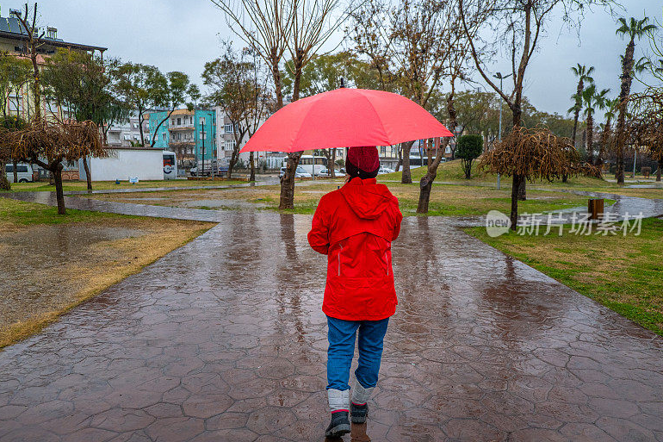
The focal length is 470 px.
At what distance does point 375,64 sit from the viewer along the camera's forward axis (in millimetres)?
19893

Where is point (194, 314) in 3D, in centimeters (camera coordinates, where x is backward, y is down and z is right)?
(-523, 104, -154)

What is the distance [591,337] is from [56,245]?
31.9 ft

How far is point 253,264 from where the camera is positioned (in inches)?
311

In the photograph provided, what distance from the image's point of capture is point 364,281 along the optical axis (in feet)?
8.93

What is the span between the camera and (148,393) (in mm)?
3392

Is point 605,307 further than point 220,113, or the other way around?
point 220,113

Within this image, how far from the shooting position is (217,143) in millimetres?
75417

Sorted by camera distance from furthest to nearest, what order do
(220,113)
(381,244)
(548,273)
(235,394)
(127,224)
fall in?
(220,113) → (127,224) → (548,273) → (235,394) → (381,244)

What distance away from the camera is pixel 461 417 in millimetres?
3091

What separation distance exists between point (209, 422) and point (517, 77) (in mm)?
13861

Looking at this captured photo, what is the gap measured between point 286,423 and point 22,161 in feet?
45.0

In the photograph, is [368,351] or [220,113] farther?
[220,113]

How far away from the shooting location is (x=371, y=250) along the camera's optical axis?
8.98ft

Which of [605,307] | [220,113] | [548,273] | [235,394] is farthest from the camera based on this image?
[220,113]

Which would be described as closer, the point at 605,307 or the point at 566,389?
the point at 566,389

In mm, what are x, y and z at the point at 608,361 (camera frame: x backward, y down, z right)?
(-4008, 1205, 2377)

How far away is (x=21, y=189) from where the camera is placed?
92.8 ft

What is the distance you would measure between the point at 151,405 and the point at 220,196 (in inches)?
831

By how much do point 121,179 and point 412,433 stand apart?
40034 mm

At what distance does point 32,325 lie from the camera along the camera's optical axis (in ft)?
15.9

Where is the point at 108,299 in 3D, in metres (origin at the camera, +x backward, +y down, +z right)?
(-5.80, 0.97, -2.76)

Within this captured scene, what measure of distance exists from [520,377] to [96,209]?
16.2 m
